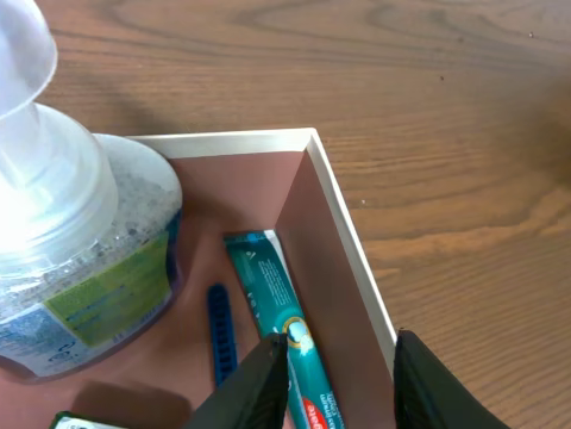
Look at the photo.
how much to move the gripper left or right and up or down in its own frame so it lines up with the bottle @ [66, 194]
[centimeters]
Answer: Left: 6 centimeters, up: 4 centimeters.
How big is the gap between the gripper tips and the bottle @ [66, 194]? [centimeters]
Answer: 7 centimeters.
